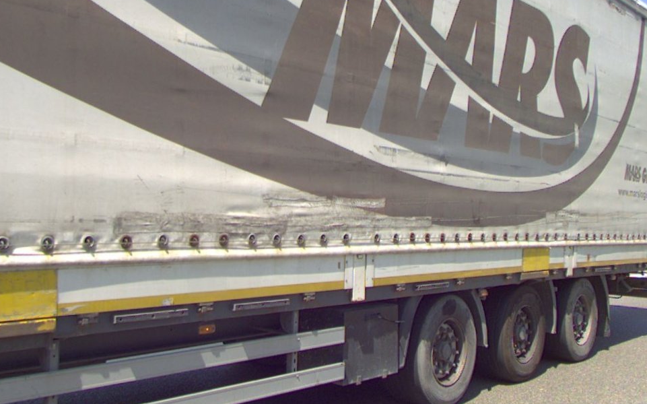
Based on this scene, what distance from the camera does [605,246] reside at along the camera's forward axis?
294 inches

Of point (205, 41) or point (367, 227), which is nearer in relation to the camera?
point (205, 41)

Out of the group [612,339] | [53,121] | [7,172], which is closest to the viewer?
[7,172]

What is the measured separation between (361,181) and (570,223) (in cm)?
326

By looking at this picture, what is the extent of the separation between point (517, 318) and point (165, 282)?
387 centimetres

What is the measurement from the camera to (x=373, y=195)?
4.47 meters

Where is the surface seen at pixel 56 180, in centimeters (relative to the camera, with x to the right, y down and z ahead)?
(-117, -9, 283)

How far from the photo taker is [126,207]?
307 cm

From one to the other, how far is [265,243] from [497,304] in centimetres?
306

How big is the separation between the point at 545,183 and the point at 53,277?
482cm

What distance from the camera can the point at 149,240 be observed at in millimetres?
3174

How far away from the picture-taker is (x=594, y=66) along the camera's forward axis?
24.0ft

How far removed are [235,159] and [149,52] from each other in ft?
2.41

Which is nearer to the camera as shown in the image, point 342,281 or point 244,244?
point 244,244

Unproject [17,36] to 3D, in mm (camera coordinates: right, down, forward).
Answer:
(-1271, -663, 2668)

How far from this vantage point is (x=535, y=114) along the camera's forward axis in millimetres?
6234

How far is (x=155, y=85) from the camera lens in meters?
3.19

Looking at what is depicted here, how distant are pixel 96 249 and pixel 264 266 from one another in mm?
1088

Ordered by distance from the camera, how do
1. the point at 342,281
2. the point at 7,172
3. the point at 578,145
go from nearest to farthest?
the point at 7,172 < the point at 342,281 < the point at 578,145

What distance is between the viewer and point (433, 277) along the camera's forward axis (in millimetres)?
5034

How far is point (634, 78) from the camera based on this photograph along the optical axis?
26.2 feet

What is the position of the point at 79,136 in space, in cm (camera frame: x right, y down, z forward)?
(-110, -28, 291)
